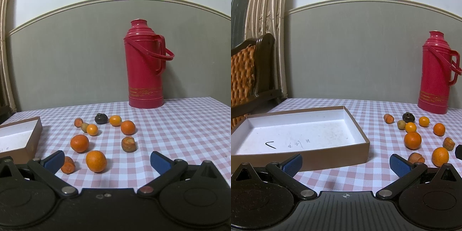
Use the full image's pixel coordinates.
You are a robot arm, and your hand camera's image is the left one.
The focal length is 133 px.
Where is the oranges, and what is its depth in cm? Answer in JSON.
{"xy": [96, 161], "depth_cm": 21.2}
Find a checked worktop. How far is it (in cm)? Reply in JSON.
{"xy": [182, 128], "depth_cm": 32.7}
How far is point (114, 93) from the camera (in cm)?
64.3
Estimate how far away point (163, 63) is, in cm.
41.4
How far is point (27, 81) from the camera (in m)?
0.666
